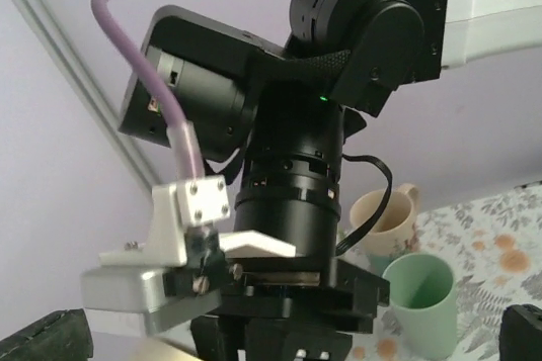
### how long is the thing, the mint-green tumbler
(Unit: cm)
14.5cm

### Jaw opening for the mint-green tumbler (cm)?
7.0cm

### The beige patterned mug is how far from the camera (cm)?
60.3cm

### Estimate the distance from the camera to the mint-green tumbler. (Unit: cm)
57.1cm

